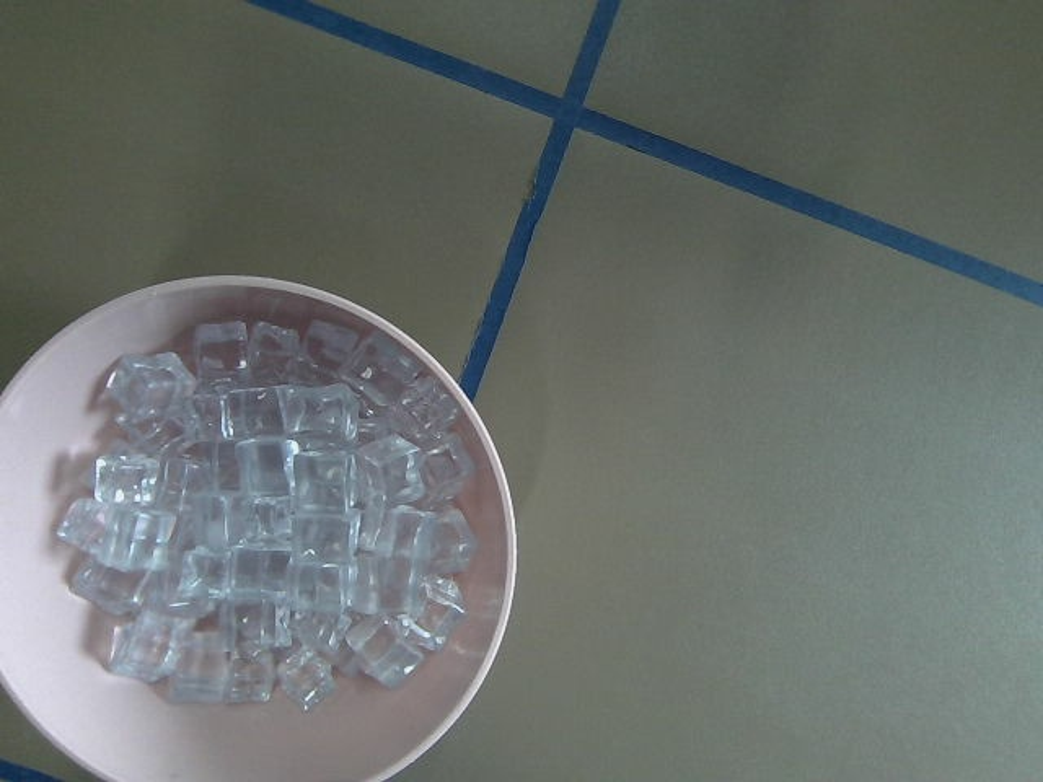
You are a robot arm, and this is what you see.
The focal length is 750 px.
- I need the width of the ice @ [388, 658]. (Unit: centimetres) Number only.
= 3.1
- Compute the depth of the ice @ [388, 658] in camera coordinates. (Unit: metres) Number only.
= 0.327
